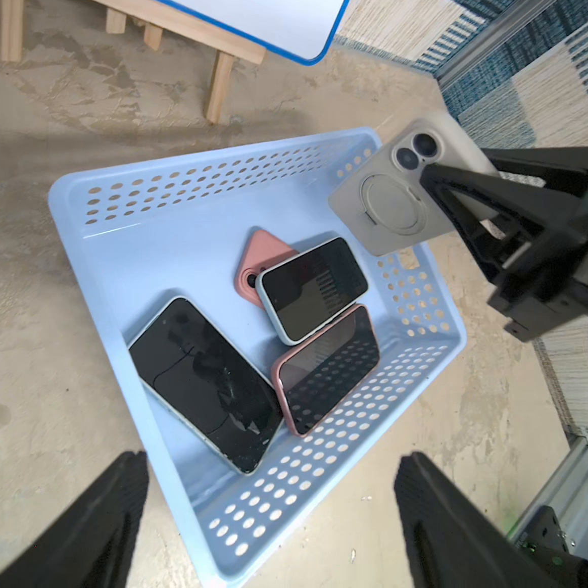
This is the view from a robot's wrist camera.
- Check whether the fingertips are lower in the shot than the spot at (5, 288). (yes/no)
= yes
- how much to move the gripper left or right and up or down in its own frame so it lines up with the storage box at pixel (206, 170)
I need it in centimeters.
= 5.8 to the left, 3.5 up
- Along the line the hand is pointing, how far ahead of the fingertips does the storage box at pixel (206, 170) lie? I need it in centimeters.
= 22.3
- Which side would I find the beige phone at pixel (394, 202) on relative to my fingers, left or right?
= right
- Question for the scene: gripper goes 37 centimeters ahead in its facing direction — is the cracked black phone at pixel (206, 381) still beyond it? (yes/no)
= no
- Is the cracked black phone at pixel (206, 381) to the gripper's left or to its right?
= left
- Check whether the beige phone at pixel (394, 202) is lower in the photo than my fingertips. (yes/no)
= no
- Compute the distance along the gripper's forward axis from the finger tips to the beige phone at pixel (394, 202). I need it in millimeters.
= 197
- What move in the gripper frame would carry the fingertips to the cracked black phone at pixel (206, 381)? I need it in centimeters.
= 5.9 to the left, 11.5 down, 15.6 forward
